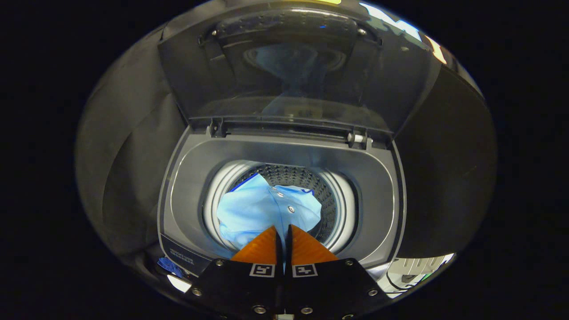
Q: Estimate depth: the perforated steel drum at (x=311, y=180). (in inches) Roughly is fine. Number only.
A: 10
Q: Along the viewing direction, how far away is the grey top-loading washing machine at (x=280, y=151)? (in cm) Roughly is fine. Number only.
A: 22
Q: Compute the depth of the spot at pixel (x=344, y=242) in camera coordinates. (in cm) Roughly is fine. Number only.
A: 20
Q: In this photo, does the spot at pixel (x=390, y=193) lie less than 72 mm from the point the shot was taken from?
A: No
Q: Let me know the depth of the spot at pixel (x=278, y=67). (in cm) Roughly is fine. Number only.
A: 12
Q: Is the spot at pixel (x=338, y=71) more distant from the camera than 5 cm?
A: Yes
